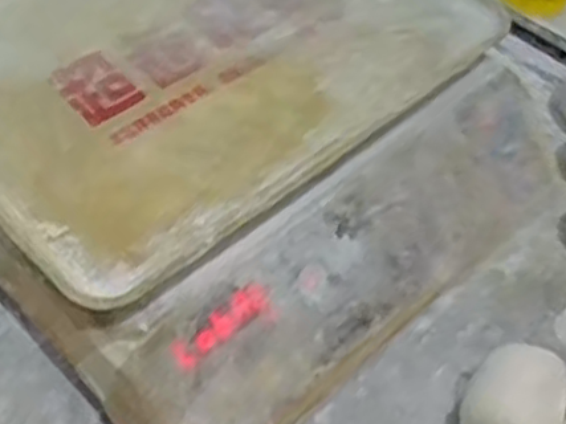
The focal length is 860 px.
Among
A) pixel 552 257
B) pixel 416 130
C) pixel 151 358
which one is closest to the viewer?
pixel 151 358

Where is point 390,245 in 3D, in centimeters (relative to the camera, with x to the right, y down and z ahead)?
(6.2, 2.0, 50.4)

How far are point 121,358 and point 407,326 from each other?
18.6cm

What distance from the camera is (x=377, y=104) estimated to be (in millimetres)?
503

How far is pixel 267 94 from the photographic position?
0.48 meters

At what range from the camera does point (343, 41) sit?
53.4cm

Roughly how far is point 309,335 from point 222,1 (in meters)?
0.23

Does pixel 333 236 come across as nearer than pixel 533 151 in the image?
Yes

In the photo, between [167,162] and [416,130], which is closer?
[167,162]

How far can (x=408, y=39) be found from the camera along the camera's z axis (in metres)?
0.53

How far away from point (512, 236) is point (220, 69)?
0.22m

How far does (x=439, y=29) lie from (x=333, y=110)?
10.6 cm

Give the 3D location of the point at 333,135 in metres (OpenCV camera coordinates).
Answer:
(0.028, -0.043, 0.485)

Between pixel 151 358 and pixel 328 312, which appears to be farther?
pixel 328 312

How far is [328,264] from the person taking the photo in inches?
18.77

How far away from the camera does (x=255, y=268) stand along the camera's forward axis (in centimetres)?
45.2

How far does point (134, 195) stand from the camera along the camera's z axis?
44.6cm

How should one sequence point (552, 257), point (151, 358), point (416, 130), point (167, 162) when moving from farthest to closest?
1. point (552, 257)
2. point (416, 130)
3. point (167, 162)
4. point (151, 358)

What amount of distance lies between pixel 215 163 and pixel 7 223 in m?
0.11

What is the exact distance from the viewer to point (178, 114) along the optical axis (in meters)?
0.48

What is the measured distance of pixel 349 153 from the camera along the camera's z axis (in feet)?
1.61

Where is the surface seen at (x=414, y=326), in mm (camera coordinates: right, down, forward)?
(79, 69, 528)

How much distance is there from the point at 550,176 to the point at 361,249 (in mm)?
182
